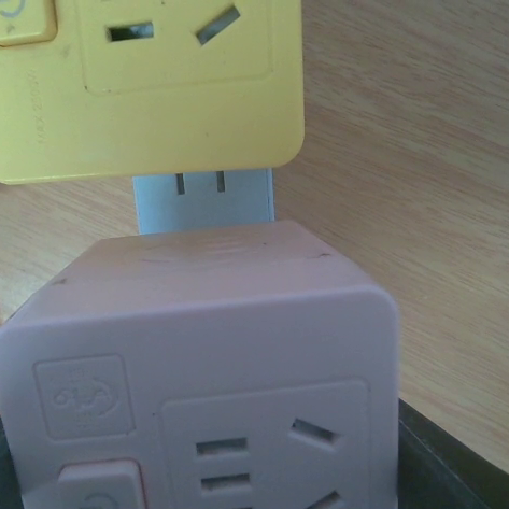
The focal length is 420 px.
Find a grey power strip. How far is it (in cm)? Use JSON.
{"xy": [204, 201], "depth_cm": 13.2}
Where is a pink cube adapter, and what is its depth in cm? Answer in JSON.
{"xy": [195, 355], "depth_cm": 5.9}
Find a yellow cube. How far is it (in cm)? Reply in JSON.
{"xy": [131, 81], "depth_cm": 7.0}
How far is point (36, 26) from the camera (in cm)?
6.8
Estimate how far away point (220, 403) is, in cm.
6.1
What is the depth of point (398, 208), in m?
0.149
